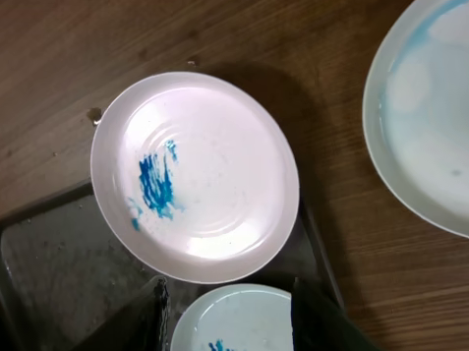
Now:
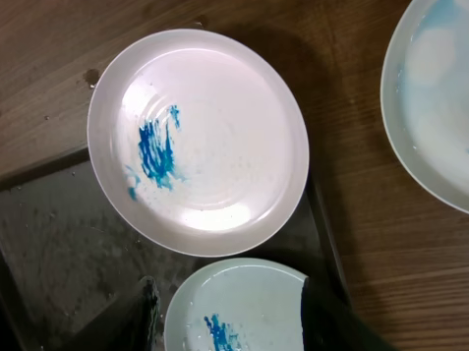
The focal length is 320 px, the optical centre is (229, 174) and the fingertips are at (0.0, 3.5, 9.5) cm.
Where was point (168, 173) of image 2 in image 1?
[168, 204]
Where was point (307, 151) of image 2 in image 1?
[296, 178]
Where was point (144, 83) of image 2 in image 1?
[142, 120]
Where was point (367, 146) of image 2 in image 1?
[356, 171]
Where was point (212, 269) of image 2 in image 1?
[215, 296]
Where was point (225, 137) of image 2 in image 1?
[220, 168]
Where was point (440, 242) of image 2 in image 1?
[434, 262]
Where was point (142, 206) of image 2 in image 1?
[144, 236]
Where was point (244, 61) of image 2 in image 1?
[232, 98]
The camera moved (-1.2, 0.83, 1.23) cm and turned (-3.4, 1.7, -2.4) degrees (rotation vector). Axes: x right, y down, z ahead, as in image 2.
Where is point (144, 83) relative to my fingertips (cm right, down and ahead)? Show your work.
In image 1: (142, 120)
Lens distortion: small, but the shift is too small to rely on once the turn is undone
Depth by eye ≈ 25.5 cm
Right of the camera ≈ -6.8 cm
Down from the camera ≈ -7.4 cm
Offset = (right, down, depth) − fingertips = (-6.8, -7.4, 25.5) − (0.0, 3.5, 9.5) = (-6.8, -10.9, 16.0) cm
Is that point where the fingertips would close? no
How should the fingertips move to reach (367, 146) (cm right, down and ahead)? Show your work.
In image 1: (356, 171)
Lens distortion: small
With the camera's turn undone = (356, 171) rotated by (3.4, -1.7, 2.4) degrees = (346, 157)
Disparity in x = 346 − 367 = -21 px
Pixels from centre = 346 − 229 = 117 px
Depth = (focal length × move right − pixels from centre × move ahead) / disparity = (320 × (-1.2) − 117 × 1.23) / (-21) = (-384 − 143.91) / (-21) = -527.91 / (-21) = 25.1 cm
Right of the camera = (x − centre x) × depth / focal length = (367 − 229) × 25.1 / 320 = 10.8 cm
Down from the camera = (y − centre y) × depth / focal length = (146 − 174) × 25.1 / 320 = -2.2 cm
Offset = (right, down, depth) − fingertips = (10.8, -2.2, 25.1) − (0.0, 3.5, 9.5) = (10.8, -5.7, 15.6) cm
Is that point where the fingertips would close? no
